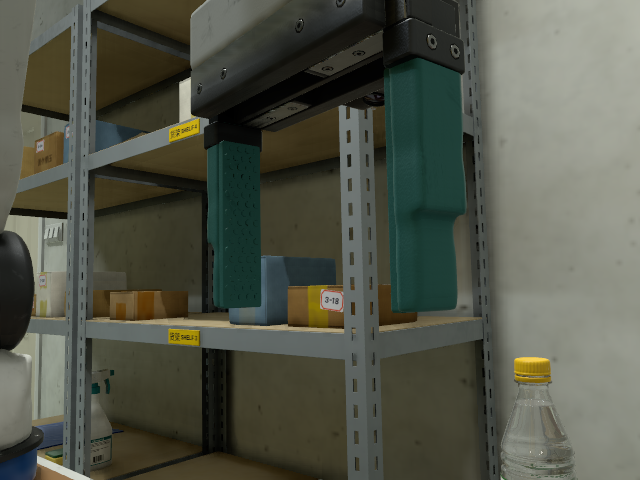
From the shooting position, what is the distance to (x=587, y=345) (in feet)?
3.444

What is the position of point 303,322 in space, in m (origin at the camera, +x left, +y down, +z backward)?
(0.029, 0.146, -0.972)

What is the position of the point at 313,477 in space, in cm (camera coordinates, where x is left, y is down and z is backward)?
(1.7, 62.1, -143.9)

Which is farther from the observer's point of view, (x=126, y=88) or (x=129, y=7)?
(x=126, y=88)

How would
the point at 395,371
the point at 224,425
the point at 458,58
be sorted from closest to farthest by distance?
the point at 458,58
the point at 395,371
the point at 224,425

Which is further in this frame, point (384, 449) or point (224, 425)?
point (224, 425)

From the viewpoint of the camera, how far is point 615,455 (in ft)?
3.310

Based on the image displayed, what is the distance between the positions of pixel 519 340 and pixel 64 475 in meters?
0.885

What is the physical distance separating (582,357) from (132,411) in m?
1.629

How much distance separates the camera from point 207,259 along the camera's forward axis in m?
1.761

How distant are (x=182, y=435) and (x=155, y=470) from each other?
336 mm

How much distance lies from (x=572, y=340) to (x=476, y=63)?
612mm

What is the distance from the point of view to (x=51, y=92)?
2.102 m

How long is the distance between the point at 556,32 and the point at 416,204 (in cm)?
114.1

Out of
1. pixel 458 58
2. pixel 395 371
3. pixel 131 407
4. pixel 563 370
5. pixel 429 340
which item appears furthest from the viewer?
pixel 131 407

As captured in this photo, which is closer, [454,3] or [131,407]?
[454,3]

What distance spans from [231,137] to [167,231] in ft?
5.905

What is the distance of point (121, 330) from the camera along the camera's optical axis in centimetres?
126.5

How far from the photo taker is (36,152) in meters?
1.734

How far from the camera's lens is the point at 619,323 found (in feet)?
3.334

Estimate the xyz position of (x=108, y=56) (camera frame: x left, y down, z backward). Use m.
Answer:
(0.690, -0.598, -1.793)

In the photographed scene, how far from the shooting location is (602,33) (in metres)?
1.062

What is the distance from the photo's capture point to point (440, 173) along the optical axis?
0.161 meters
